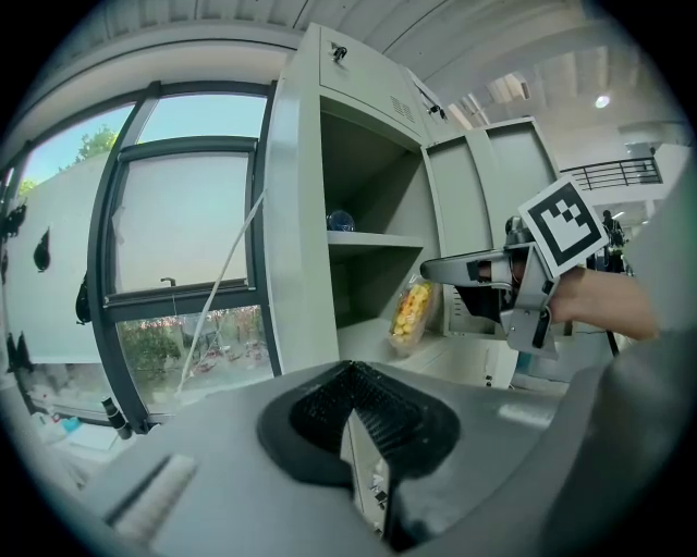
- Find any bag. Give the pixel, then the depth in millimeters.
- <408, 313>, 196 mm
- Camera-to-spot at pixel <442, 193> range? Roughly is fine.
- ~288 mm.
